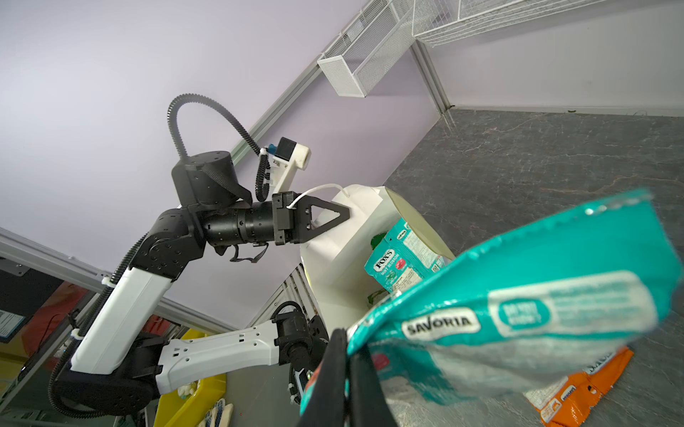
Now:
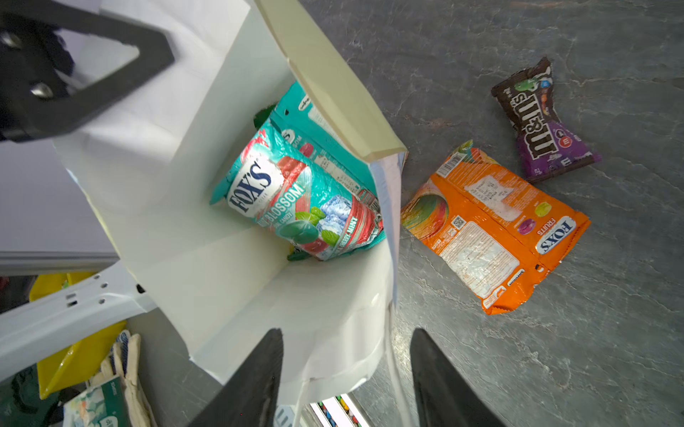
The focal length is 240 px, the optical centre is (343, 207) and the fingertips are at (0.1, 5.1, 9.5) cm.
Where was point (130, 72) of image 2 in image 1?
[334, 221]
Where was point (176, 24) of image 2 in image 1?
[354, 205]
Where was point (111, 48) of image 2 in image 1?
[329, 213]
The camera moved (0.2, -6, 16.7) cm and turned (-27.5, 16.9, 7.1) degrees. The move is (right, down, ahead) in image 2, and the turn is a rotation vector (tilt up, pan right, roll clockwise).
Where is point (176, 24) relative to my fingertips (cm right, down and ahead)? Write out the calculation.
Match in image 1: (354, 205)
Lens distortion: small
Corrected for the turn = (354, 205) rotated by (27.5, -16.9, -7.1) degrees = (269, 80)
Parallax in x = 269 - 176 = 93 px
Pixels from centre = 269 - 343 = -74 px
Depth = (focal length * move right - pixels from centre * move ahead) / parallax = (240 * 0.2 - (-74) * 16.7) / 93 = (48 - (-1235.8)) / 93 = 1283.8 / 93 = 13.8 cm
Right of the camera: about -9.7 cm
Down from the camera: about -9.8 cm
From the fingertips = (right, down, depth) - fingertips = (-9.7, -9.8, 13.8) - (0.1, 5.1, 9.5) = (-9.8, -14.9, 4.3) cm
Between the fingers? no
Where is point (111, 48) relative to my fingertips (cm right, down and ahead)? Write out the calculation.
Match in image 1: (329, 213)
Lens distortion: small
Corrected for the turn = (329, 213) rotated by (27.5, -16.9, -7.1) degrees = (240, 92)
Parallax in x = 240 - 111 = 129 px
Pixels from centre = 240 - 343 = -103 px
Depth = (focal length * move right - pixels from centre * move ahead) / parallax = (240 * 0.2 - (-103) * 16.7) / 129 = (48 - (-1720.1)) / 129 = 1768.1 / 129 = 13.7 cm
Right of the camera: about -13.3 cm
Down from the camera: about -8.5 cm
From the fingertips = (right, down, depth) - fingertips = (-13.3, -8.5, 13.7) - (0.1, 5.1, 9.5) = (-13.4, -13.6, 4.2) cm
Between the fingers? no
